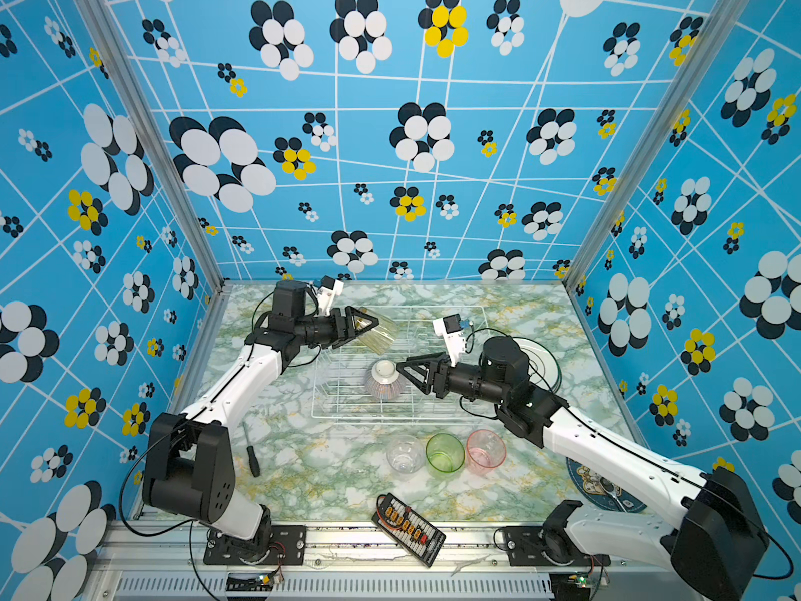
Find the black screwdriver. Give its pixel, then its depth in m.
(252, 458), 0.856 m
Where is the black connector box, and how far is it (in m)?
(418, 538), 0.746 m
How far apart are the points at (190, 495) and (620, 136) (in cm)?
113.6
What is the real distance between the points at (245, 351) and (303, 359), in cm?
45.9
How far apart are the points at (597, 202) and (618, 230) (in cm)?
9.8
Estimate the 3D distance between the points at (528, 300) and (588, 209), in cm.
30.7
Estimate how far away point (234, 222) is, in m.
1.091
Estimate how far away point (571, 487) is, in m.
0.821
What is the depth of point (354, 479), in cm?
83.9
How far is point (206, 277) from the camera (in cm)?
121.0
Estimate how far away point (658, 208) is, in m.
0.887
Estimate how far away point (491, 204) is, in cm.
105.0
